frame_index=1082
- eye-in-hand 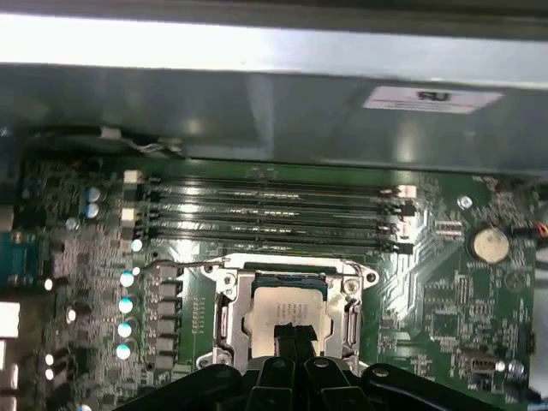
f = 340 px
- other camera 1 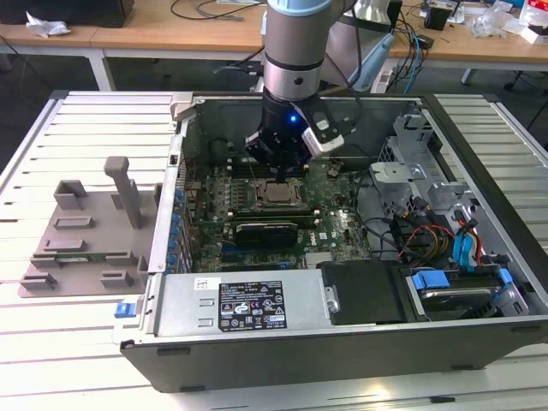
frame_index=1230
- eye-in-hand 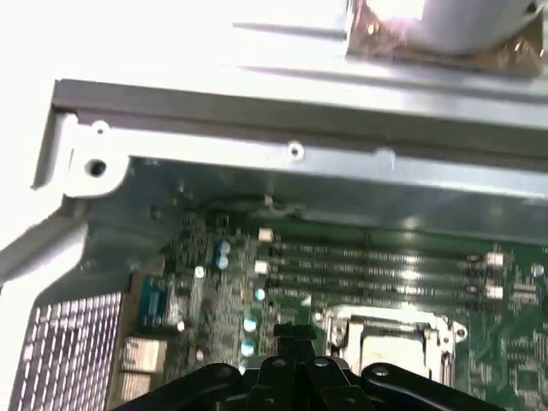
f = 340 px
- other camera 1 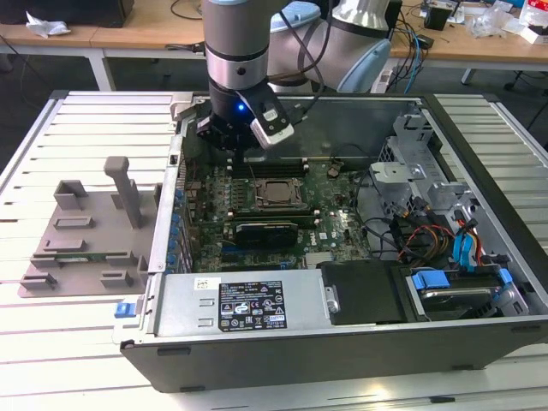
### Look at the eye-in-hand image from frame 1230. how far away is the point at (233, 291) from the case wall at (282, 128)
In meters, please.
around 0.164 metres

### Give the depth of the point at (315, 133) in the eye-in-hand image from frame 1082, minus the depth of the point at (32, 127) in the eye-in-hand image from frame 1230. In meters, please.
0.047 metres

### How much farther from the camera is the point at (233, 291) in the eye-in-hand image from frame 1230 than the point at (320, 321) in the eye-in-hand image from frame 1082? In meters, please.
0.038 metres

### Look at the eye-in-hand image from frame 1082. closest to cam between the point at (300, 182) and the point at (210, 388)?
the point at (210, 388)

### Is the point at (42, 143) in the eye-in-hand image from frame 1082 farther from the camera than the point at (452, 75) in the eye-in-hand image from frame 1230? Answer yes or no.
no

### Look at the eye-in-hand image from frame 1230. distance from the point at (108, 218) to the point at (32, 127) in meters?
around 0.035 metres

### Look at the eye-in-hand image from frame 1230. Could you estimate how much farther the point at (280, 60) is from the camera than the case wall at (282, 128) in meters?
around 0.188 metres

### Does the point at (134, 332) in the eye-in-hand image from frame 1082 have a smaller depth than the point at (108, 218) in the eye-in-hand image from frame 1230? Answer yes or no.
no

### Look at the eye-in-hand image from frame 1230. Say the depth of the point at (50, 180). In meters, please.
around 0.086 metres

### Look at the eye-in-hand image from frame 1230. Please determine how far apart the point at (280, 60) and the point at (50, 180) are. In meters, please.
around 0.229 metres

